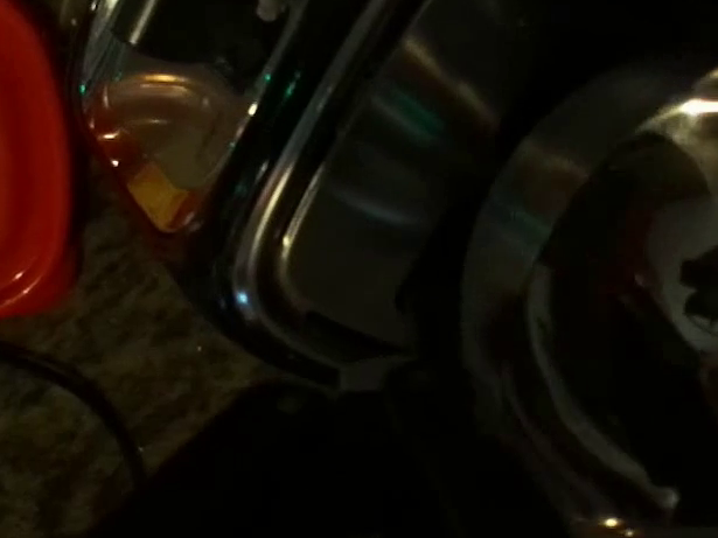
I'd like the distance from the camera to the spot at <74, 292>. Measure in cm.
about 39.8 centimetres

Could you work out the distance between the spot at <74, 292> and the spot at <207, 419> in cm?
about 10.8 centimetres

Distance from camera: which is greater, the spot at <301, 34> or the spot at <207, 419>?
the spot at <207, 419>

quick q: the spot at <241, 170> farther from cam than the spot at <593, 385>?
yes

Please tell me the depth of the spot at <357, 243> as seen from the camera. Measure in cm.
about 21.0 centimetres

I need the actual distance from the spot at <241, 170> to the spot at <357, 243>, not the on-screen one. Measure in cm.
about 3.3 centimetres

